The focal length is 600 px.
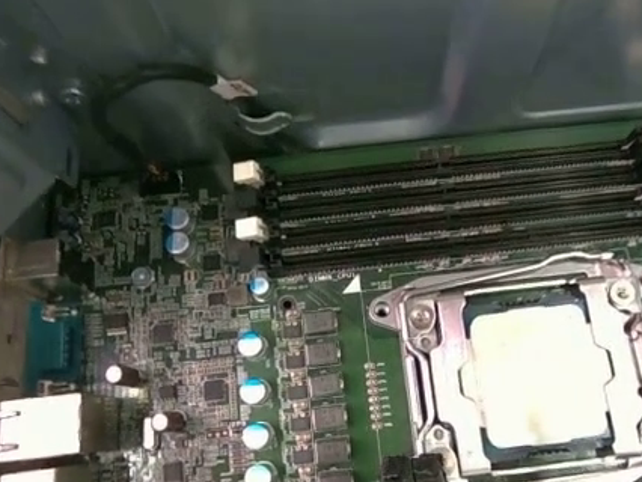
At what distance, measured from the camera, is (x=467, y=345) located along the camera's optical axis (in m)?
0.19

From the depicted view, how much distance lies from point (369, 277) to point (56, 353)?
10.6cm

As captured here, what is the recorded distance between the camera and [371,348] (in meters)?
0.20

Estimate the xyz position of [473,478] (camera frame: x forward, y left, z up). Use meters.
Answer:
(0.185, -0.049, -0.075)

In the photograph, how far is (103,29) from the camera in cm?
15.6

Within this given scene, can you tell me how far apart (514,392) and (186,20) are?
14.6cm

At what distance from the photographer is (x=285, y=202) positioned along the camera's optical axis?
0.21 metres

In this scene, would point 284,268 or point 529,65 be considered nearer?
point 529,65

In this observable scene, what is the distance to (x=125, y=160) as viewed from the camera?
0.21 m

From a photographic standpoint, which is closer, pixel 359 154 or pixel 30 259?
pixel 30 259

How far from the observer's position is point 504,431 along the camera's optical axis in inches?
7.19

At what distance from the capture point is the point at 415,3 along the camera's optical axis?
0.16 meters

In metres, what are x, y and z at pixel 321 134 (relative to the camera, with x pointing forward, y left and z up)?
(0.221, -0.001, 0.039)

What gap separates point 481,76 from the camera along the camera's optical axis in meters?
0.19

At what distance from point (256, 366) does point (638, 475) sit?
12.9 cm

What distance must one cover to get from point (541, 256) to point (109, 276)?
0.498 feet

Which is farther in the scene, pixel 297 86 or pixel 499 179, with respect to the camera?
pixel 499 179

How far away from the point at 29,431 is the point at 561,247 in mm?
177

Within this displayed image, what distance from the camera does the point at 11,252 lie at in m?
0.19

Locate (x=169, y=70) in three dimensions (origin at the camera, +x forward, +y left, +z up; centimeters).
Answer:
(17.2, 4.2, 4.8)

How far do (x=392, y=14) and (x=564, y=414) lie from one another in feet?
0.43
